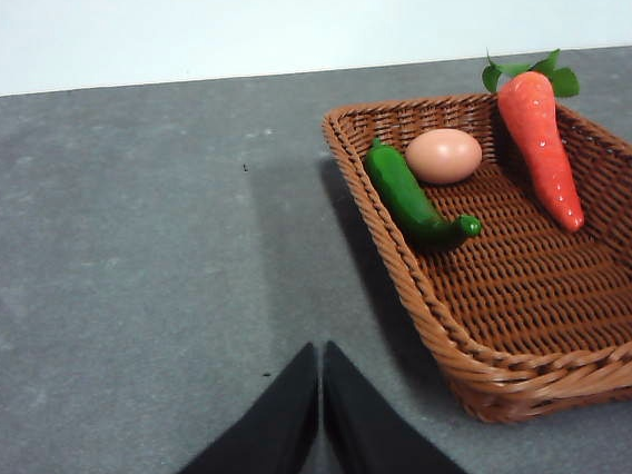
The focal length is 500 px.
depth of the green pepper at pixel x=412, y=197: 34.1cm.
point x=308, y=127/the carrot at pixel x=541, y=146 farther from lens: Point x=308, y=127.
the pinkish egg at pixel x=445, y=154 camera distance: 38.4cm.
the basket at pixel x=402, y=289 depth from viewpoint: 22.8cm.
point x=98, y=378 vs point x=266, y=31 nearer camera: Point x=98, y=378.
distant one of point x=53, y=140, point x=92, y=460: Point x=53, y=140.
